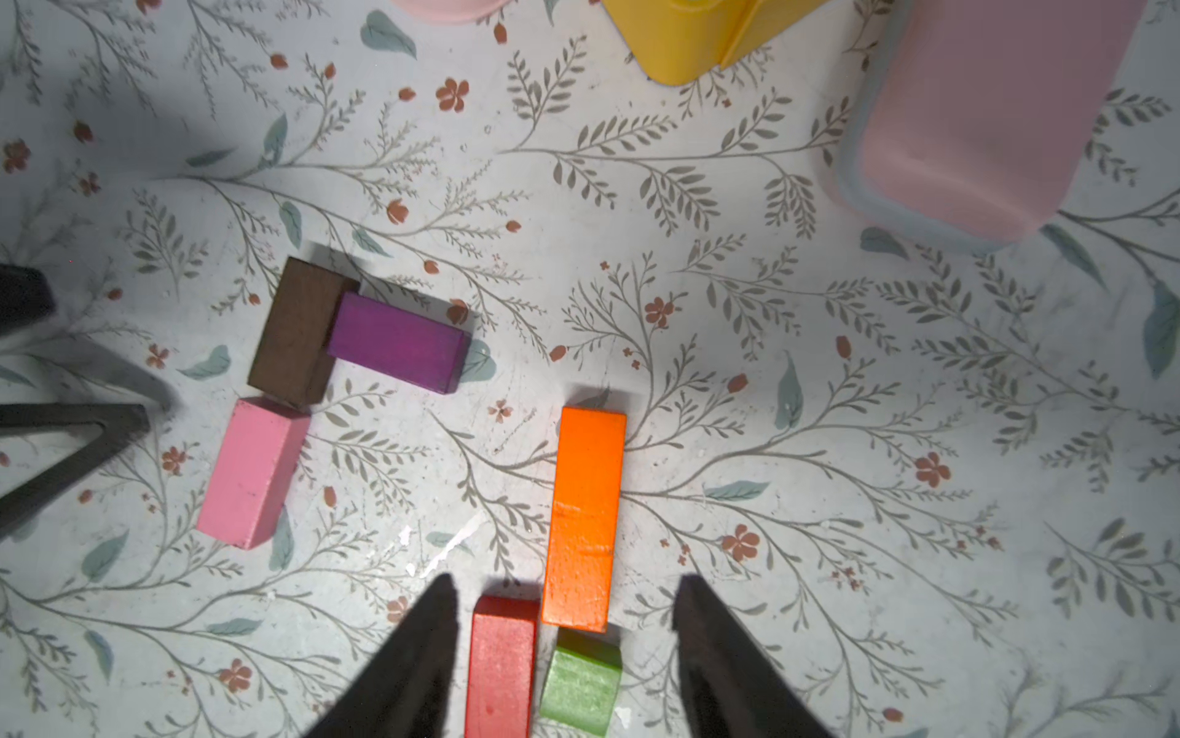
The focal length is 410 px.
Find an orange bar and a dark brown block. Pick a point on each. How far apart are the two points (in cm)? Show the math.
Orange bar: at (575, 606), depth ≈ 18.1 cm
Dark brown block: at (292, 362), depth ≈ 19.2 cm
Gap across the image ≈ 16.4 cm
Depth gap = 19.2 - 18.1 = 1.1 cm
Distance = √(gap across the image² + depth gap²) = √(16.4² + 1.1²) = 16.4 cm
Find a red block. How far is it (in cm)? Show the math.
Location: (498, 674)
Opposite edges: (470, 666), (534, 671)
Size in the image = √((534 - 470)² + (671 - 666)²) = 64 px
Real size ≈ 2.9 cm
Depth = focal length · real size / size in the image = 410 · 2.9 / 64 = 18.6 cm
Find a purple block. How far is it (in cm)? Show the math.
Location: (387, 339)
Opposite edges: (335, 322), (462, 365)
Size in the image = √((462 - 335)² + (365 - 322)²) = 134 px
Real size ≈ 6.2 cm
Depth = focal length · real size / size in the image = 410 · 6.2 / 134 = 19.0 cm
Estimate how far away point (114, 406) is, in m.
0.184
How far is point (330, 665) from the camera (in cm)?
20.0
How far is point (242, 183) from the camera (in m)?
0.211
